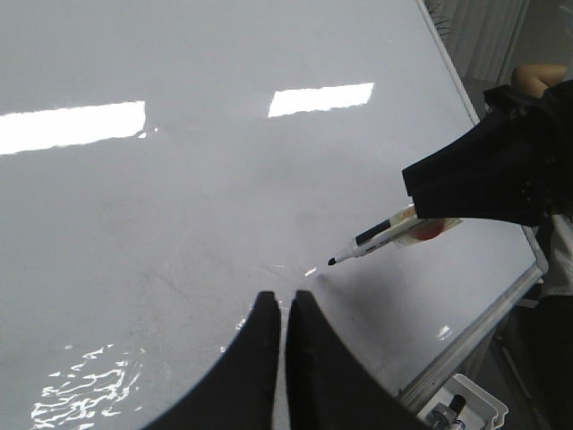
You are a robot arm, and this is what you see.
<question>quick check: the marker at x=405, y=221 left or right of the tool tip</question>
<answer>right</answer>
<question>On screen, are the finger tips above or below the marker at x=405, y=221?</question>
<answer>below</answer>
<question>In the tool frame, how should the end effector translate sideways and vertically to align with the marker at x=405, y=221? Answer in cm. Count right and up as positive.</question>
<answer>[8.4, -5.0]</answer>
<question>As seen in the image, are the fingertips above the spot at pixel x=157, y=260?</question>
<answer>no</answer>
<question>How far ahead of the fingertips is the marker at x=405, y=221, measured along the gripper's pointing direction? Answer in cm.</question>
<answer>18.0</answer>
